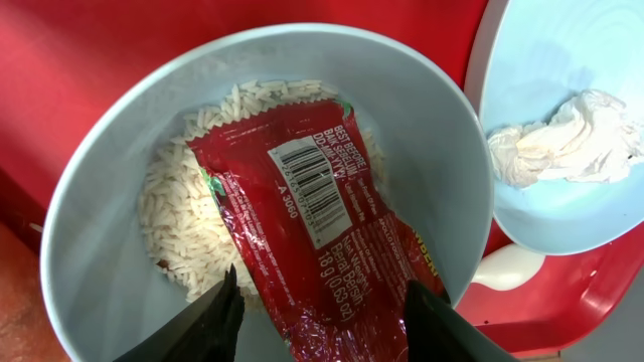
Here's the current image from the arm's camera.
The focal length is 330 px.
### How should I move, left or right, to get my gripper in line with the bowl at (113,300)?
left

